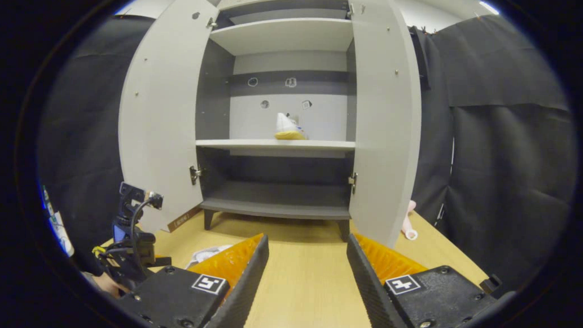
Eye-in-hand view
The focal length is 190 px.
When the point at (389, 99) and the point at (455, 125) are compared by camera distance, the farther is the point at (455, 125).
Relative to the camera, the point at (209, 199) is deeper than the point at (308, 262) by 0.127 meters.
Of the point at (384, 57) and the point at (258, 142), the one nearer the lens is the point at (384, 57).
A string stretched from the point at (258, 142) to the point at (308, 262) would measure 0.375 meters.
